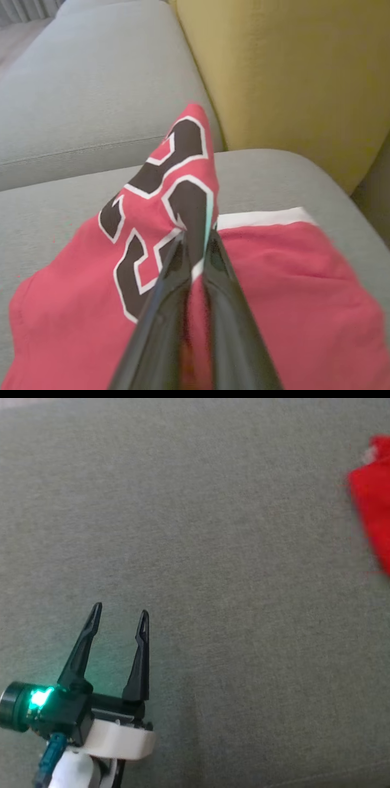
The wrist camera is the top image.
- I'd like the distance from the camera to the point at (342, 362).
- It's roughly 14.7 centimeters from the lens.
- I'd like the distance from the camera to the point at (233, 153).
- It's roughly 39.1 centimeters from the lens.
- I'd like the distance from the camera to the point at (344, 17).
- It's roughly 34.3 centimeters from the lens.
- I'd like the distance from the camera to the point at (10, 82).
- It's roughly 66.2 centimeters from the lens.
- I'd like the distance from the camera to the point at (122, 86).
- It's roughly 57.1 centimeters from the lens.
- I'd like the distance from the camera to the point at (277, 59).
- It's roughly 37.8 centimeters from the lens.
